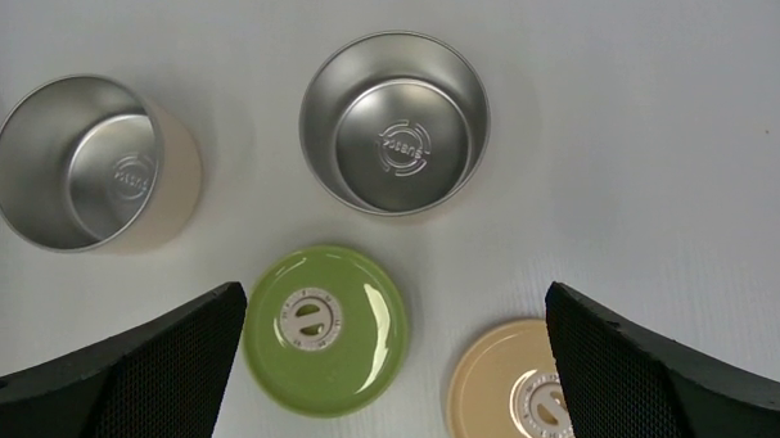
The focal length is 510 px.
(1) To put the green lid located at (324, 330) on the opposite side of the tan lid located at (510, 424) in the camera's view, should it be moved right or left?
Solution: right
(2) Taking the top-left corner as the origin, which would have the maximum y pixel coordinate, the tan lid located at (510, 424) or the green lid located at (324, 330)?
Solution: the tan lid
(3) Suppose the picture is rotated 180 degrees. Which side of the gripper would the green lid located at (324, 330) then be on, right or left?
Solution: right
